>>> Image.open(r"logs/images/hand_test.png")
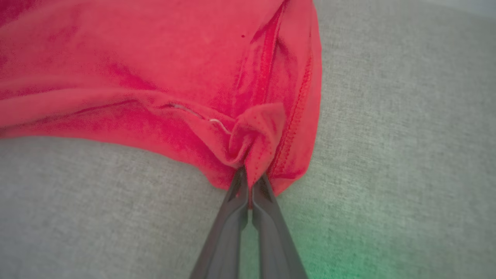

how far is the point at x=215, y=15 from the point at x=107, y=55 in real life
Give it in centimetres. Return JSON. {"value_cm": 8.1}
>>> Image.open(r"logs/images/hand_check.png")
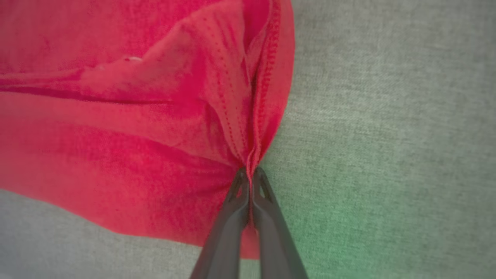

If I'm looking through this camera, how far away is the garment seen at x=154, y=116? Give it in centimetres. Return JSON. {"value_cm": 9.3}
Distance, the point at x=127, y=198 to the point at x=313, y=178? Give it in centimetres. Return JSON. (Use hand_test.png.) {"value_cm": 9.6}
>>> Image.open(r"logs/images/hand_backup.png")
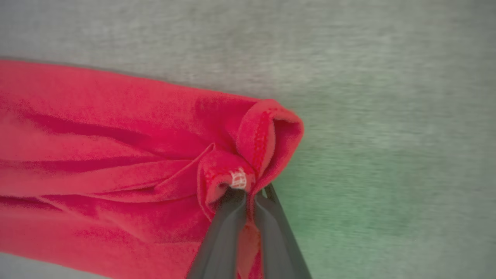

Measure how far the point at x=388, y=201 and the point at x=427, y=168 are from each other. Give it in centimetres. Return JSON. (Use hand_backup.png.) {"value_cm": 2.5}
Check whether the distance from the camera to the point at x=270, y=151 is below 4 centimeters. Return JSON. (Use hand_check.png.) {"value": false}
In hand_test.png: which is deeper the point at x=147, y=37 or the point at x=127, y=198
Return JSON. {"value": "point at x=147, y=37"}
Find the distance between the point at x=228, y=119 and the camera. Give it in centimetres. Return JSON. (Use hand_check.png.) {"value_cm": 8.6}
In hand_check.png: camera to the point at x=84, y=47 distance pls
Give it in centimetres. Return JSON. {"value_cm": 9.9}
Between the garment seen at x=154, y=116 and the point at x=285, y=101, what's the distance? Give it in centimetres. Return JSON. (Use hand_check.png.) {"value_cm": 6.2}
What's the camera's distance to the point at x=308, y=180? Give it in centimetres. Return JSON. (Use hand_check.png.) {"value_cm": 9.2}
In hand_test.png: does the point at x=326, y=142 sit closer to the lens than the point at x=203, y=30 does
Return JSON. {"value": true}
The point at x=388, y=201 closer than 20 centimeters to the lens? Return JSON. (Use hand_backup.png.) {"value": true}
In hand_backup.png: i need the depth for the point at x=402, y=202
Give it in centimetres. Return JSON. {"value_cm": 10.0}
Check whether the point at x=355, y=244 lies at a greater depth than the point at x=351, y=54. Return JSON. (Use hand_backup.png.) {"value": true}
